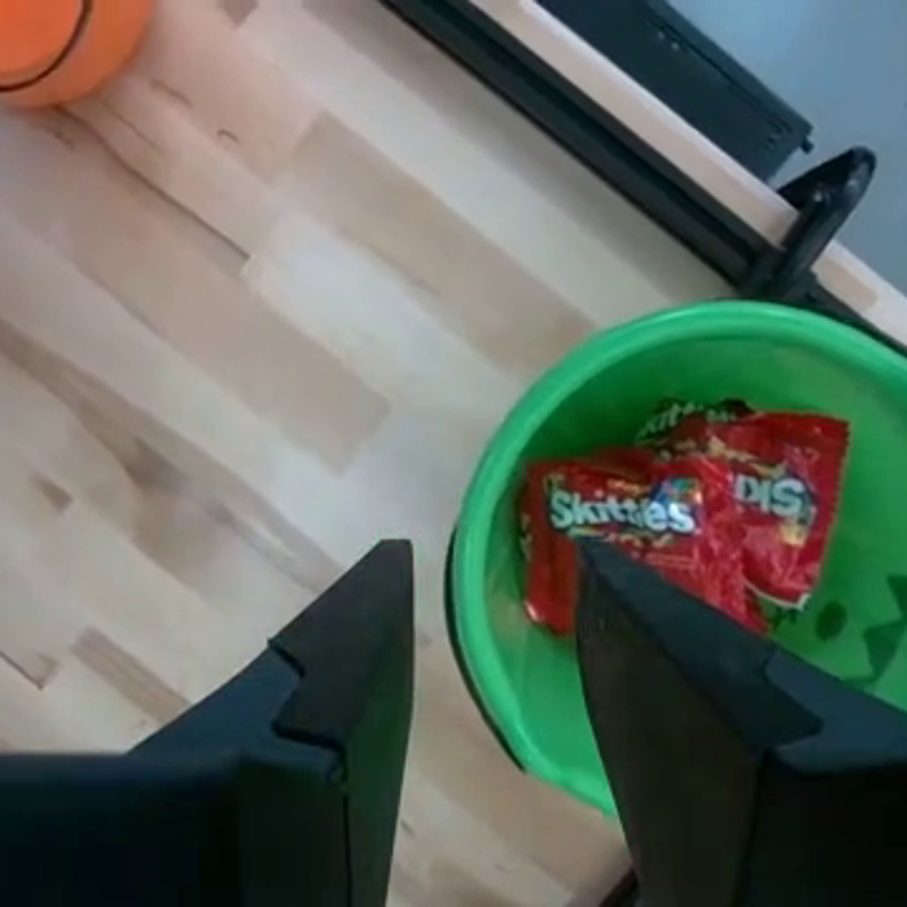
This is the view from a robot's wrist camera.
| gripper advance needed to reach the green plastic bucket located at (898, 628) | 0.147m |
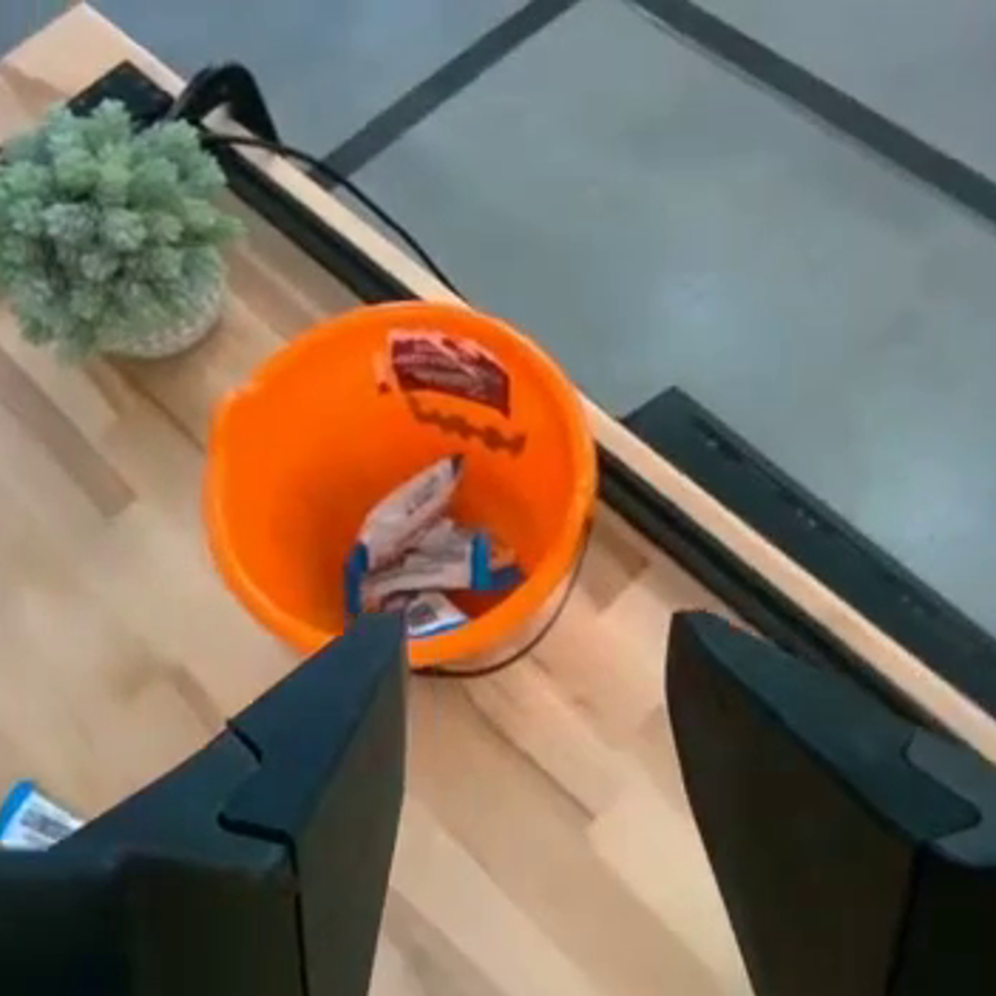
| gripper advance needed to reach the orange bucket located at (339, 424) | 0.357m |
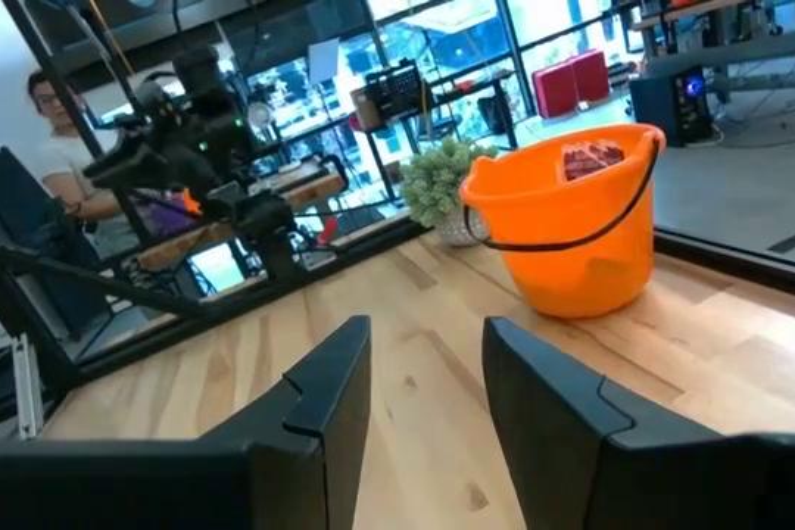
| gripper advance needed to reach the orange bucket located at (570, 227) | 0.243m |
